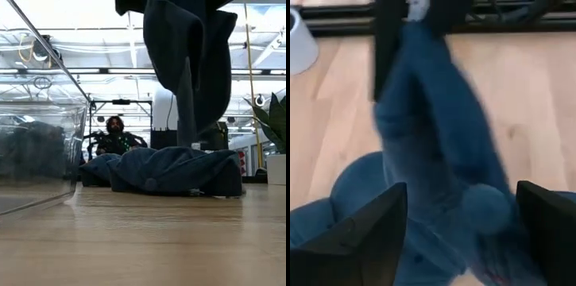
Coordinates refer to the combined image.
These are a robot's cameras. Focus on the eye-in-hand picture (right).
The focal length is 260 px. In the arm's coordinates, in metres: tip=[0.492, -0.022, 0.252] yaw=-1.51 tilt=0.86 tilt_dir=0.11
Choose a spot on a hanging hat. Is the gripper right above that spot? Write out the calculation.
Hanging hat: pixel (433, 151)
Spot straight below the gripper: (458, 190)
Error right in the image ≈ -0.011 m
Error up in the image ≈ 0.016 m
Image right, in the arm's axes = (cos(yaw), sin(yaw)) = (cos(-1.51), sin(-1.51)) = (0.061, -0.998)
Image up, in the arm's axes = (-sin(yaw), cos(yaw)) = (0.998, 0.061)
Move = error right * image right + error up * image up = -0.011 * (0.061, -0.998) + 0.016 * (0.998, 0.061) = (0.015, 0.012) m
New position = tip + move = (0.492, -0.022) + (0.015, 0.012) = (0.507, -0.010) m
Distance to move = sqrt(0.015^2 + 0.012^2) = 0.019 m
Lined up (within 0.02 m)? 0.019 < 0.02, so yes
